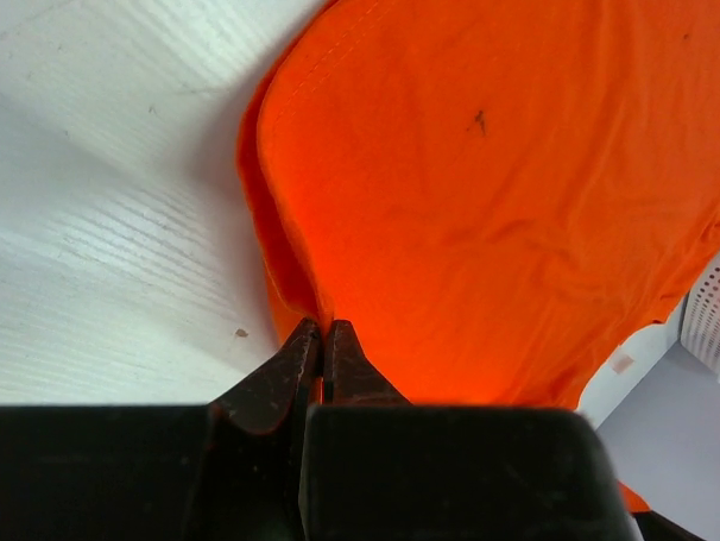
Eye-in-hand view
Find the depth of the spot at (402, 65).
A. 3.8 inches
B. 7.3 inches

B

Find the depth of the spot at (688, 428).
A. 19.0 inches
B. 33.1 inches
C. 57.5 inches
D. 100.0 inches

B

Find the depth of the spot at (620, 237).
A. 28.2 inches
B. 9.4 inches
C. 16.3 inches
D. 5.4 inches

C

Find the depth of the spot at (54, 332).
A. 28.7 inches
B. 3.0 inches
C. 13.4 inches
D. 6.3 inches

D

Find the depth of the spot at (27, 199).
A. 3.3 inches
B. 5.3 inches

B

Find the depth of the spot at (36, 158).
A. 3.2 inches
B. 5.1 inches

B

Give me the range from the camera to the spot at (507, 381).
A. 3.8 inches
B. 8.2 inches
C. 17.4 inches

C

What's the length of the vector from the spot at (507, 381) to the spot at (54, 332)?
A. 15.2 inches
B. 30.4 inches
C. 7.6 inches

A

